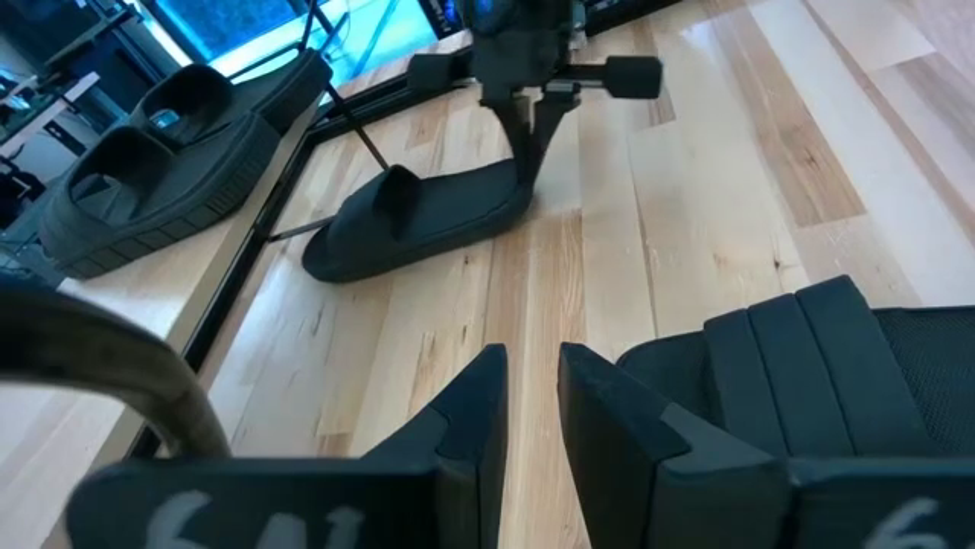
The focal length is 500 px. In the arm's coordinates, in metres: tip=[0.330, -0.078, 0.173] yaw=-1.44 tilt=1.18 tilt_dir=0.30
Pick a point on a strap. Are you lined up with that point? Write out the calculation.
Strap: pixel (888, 433)
Where the gripper would land, going straight down: below the image
Offset right in the image ≈ 0.096 m
Offset up in the image ≈ 0.022 m
Image right, in the arm's axes = (cos(yaw), sin(yaw)) = (cos(-1.44), sin(-1.44)) = (0.130, -0.991)
Image up, in the arm's axes = (-sin(yaw), cos(yaw)) = (0.991, 0.130)
Move = offset right × image right + offset up × image up = 0.096 × (0.130, -0.991) + 0.022 × (0.991, 0.130) = (0.034, -0.092) m
Goal = tip + move = (0.330, -0.078) + (0.034, -0.092) = (0.364, -0.170) m
Length of the move = √(0.034² + (-0.092)²) = 0.098 m
Lined up (within 0.02 m)? 0.098 ≥ 0.02, so no
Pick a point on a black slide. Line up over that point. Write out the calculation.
Black slide: pixel (407, 218)
Where the gripper would land, going straight down: below the image
Offset right in the image ≈ -0.159 m
Offset up in the image ≈ 0.317 m
Image right, in the arm's axes = (cos(yaw), sin(yaw)) = (cos(-1.44), sin(-1.44)) = (0.130, -0.991)
Image up, in the arm's axes = (-sin(yaw), cos(yaw)) = (0.991, 0.130)
Move = offset right × image right + offset up × image up = -0.159 × (0.130, -0.991) + 0.317 × (0.991, 0.130) = (0.293, 0.199) m
Goal = tip + move = (0.330, -0.078) + (0.293, 0.199) = (0.623, 0.121) m
Length of the move = √(0.293² + 0.199²) = 0.354 m
Already lined up (within 0.02 m)? 0.354 ≥ 0.02, so no
